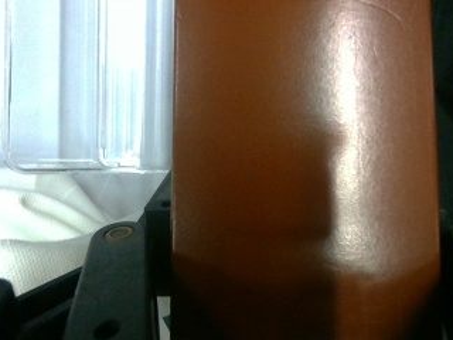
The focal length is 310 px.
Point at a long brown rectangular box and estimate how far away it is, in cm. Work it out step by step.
Pixel: (307, 230)
Edges: (173, 169), (436, 169)
Size in pixels = 436 - 173 = 263 px
True size ≈ 5.8 cm
Depth = focal length * true size / size in pixels = 310 * 5.8 / 263 = 6.8 cm
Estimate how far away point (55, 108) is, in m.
0.216
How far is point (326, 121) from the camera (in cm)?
6.4
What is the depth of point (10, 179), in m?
0.160
